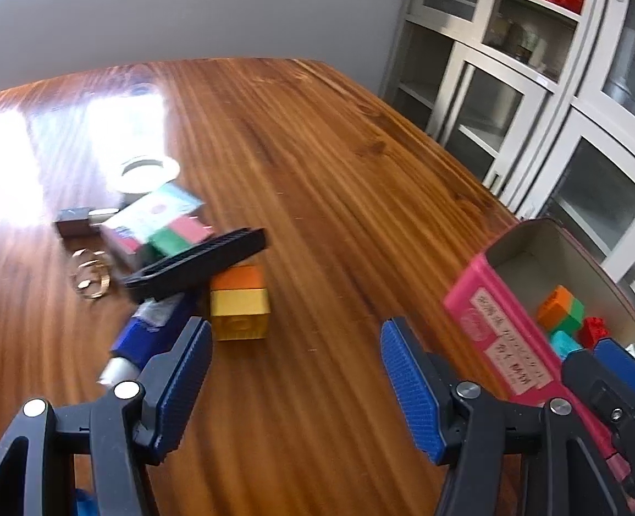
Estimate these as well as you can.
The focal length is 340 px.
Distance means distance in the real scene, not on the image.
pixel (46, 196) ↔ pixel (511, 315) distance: 43.2 cm.
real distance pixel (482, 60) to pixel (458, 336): 115.4 cm.
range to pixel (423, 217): 35.7 cm.
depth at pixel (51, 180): 27.7 cm.
